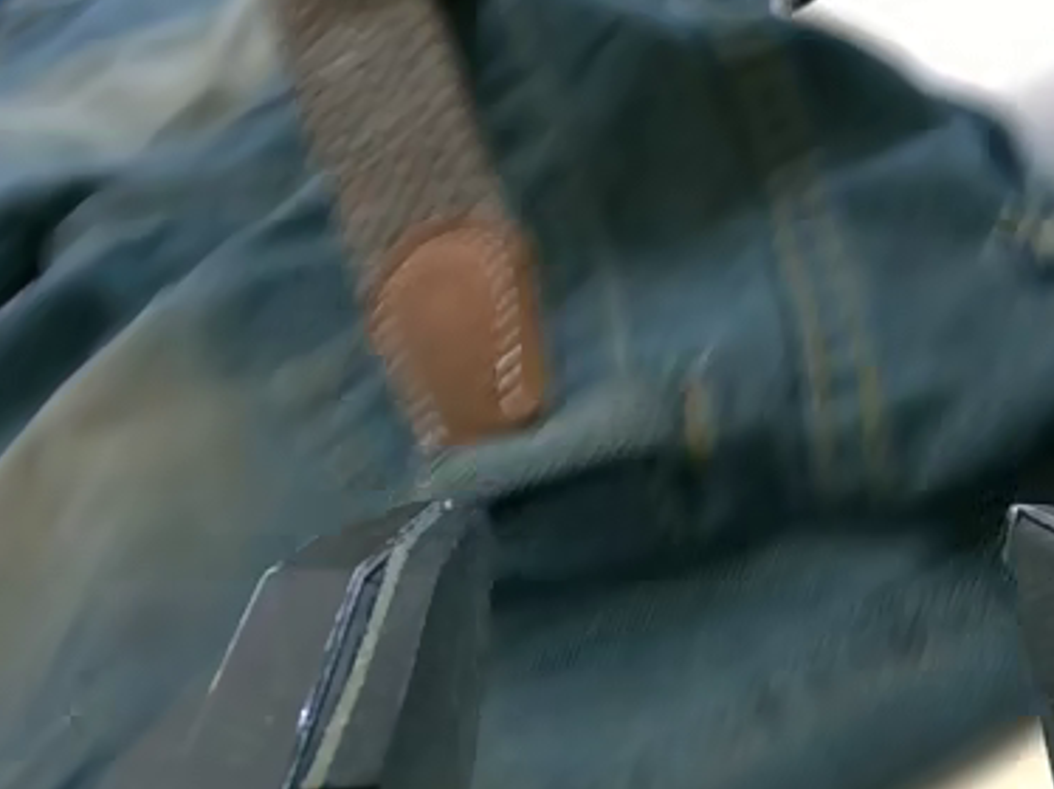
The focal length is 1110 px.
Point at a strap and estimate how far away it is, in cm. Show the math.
Pixel: (441, 255)
Edges: (338, 209), (489, 162)
Apparent size = sqrt((489 - 338)^2 + (209 - 162)^2) = 158 px
True size ≈ 3.1 cm
Distance from the camera = focal length * true size / apparent size = 1110 * 3.1 / 158 = 21.8 cm
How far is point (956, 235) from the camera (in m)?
0.20
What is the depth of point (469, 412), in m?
0.20
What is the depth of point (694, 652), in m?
0.18
